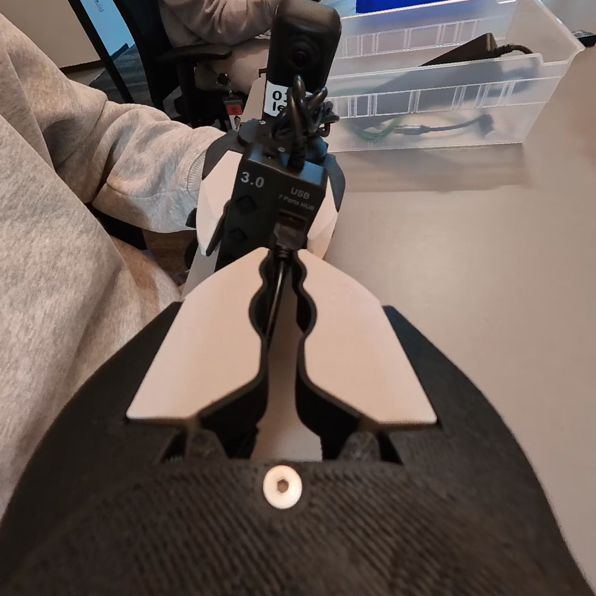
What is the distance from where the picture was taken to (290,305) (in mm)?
298

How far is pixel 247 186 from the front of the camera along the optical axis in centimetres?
15.2

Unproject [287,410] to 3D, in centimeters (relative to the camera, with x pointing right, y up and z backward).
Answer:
(-1.0, -8.4, -24.8)

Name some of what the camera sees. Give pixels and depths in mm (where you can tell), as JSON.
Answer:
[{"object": "thin cable", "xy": [276, 295]}, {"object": "black hub", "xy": [276, 198], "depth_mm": 154}]

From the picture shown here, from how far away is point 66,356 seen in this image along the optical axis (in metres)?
0.237

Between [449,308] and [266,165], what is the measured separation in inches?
8.15

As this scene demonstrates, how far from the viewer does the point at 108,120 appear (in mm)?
318

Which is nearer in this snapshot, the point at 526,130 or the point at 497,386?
the point at 497,386

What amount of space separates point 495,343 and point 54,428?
27.8 centimetres

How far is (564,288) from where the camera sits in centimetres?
27.2

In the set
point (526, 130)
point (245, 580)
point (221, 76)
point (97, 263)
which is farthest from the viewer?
point (221, 76)

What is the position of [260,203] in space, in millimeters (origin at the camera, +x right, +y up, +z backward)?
(-20, 50, -157)

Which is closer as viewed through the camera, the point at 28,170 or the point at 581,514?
the point at 581,514

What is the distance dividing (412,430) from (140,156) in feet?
1.217

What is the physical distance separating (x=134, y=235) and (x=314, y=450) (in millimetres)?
363

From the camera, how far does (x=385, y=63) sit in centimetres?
47.1

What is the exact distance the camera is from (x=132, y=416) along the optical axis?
0.215ft

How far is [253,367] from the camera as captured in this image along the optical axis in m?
0.077
